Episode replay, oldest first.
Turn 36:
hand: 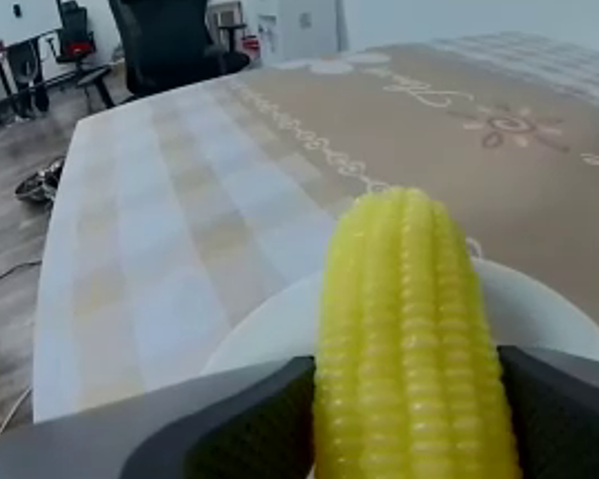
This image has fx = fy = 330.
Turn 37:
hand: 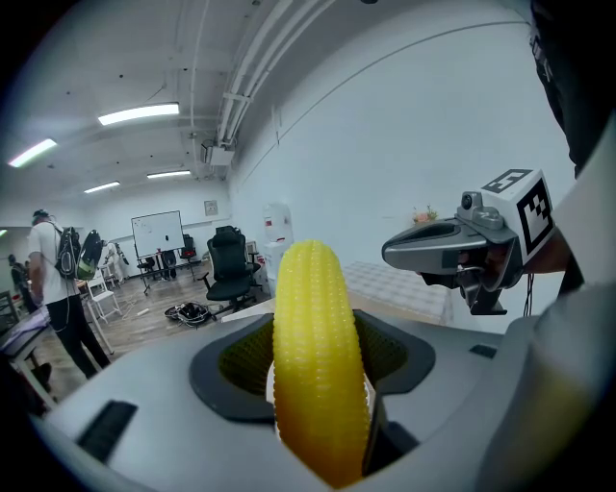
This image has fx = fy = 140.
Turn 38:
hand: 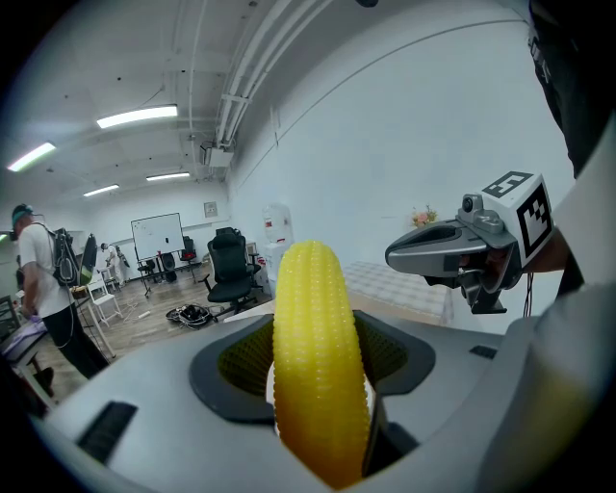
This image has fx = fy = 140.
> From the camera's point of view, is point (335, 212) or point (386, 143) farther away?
Point (335, 212) is further away.
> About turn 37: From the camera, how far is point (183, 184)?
About 3839 mm from the camera.
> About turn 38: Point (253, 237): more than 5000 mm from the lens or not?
no
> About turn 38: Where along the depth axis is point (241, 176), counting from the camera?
It's about 3119 mm away.
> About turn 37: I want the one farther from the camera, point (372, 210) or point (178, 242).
I'd go with point (178, 242).
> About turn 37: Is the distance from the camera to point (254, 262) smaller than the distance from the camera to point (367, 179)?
no
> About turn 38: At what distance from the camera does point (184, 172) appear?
The camera is 3012 mm from point (184, 172).
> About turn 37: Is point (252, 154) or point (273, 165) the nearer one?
Should be point (273, 165).
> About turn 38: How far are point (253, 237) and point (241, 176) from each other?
Looks like 1493 mm.
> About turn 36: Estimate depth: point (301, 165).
237 mm.
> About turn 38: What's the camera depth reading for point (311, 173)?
It's about 1283 mm away.
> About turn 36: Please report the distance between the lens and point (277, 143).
Maybe 267 mm.
